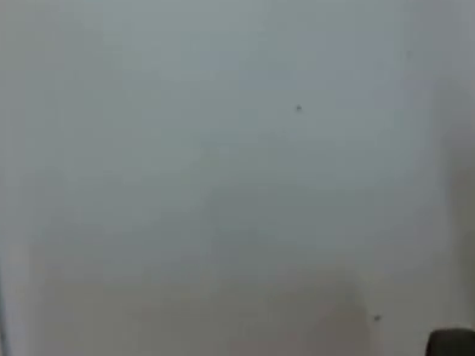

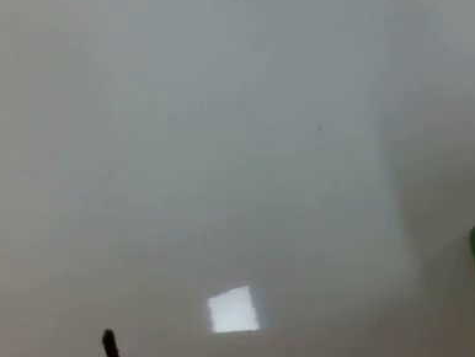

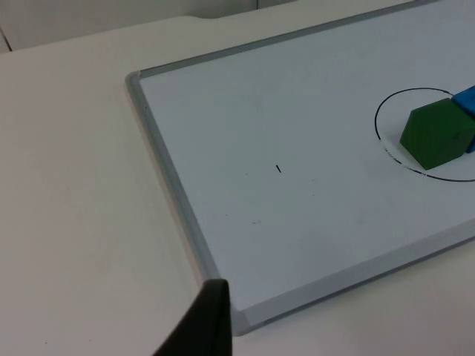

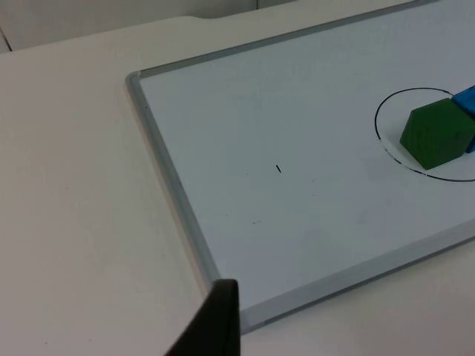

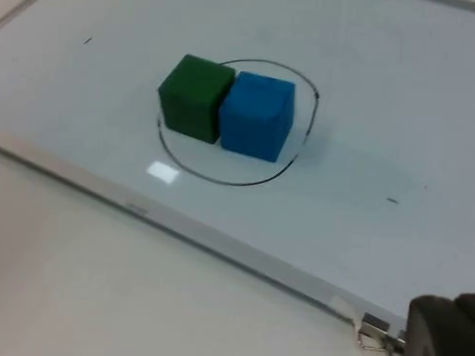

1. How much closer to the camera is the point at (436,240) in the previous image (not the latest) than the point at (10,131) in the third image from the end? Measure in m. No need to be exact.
0.11 m
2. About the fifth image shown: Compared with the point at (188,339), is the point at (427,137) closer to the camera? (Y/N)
N
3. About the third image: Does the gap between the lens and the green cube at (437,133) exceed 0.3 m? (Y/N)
Y
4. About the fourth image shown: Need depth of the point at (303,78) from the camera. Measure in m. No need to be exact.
Around 0.61 m
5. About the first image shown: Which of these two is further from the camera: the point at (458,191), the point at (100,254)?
The point at (458,191)
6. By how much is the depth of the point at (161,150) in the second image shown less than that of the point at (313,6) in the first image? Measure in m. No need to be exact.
0.03 m
